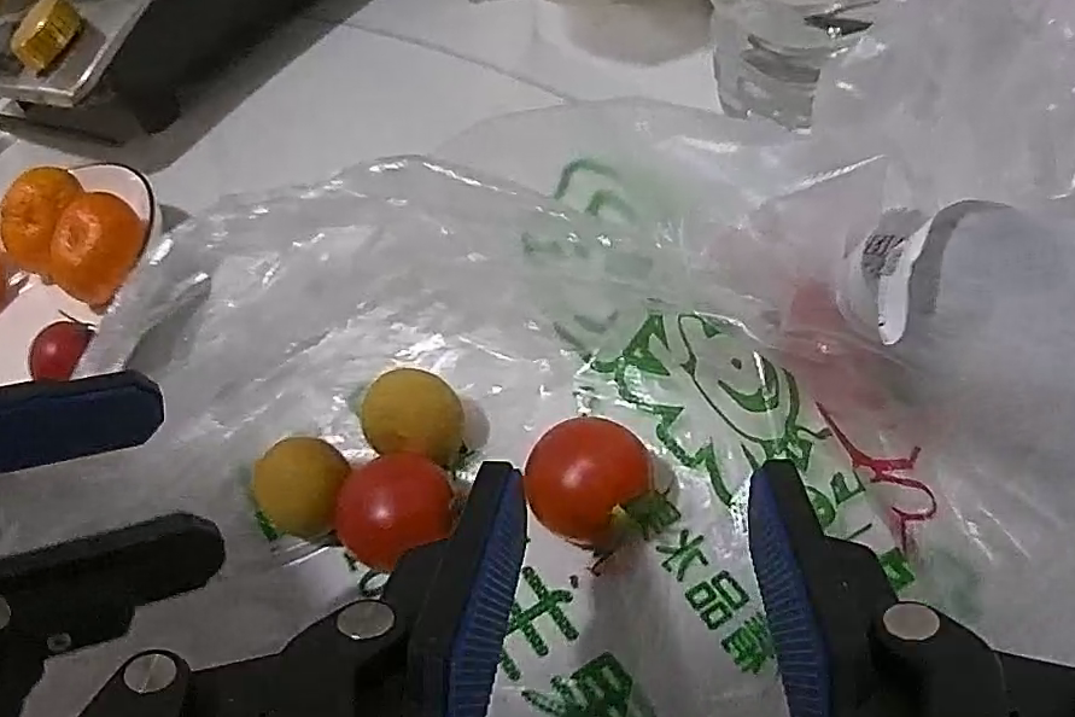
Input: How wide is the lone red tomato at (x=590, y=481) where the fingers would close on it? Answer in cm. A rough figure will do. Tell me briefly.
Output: My estimate is 3 cm.
